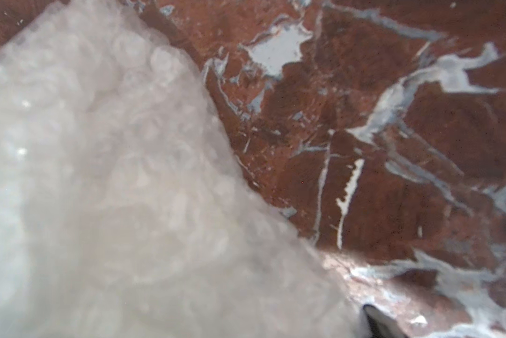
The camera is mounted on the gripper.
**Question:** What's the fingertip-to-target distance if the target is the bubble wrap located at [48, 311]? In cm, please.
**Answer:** 4.7 centimetres

